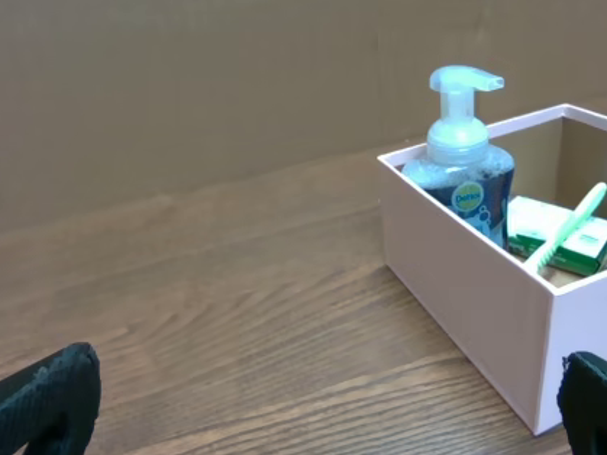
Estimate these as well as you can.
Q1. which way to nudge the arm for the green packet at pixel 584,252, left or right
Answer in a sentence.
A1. I'm going with right.

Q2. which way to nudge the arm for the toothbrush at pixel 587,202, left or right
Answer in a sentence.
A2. I'm going with right.

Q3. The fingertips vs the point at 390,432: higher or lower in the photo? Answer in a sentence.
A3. The fingertips are higher in the photo.

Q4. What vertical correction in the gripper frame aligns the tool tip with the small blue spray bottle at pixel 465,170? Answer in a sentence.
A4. Move the gripper 5.2 cm down.

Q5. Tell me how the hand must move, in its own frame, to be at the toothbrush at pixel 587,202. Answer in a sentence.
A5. You'd move 20.5 cm right, 9.5 cm down and 27.1 cm forward.

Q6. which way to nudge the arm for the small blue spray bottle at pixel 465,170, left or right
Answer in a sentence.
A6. I'm going with right.

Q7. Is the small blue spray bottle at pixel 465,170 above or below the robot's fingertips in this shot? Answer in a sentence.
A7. In the shot, the small blue spray bottle at pixel 465,170 is above the robot's fingertips.

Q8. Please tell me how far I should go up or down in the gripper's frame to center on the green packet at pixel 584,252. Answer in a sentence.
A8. It's 11.8 cm down in the gripper's frame.

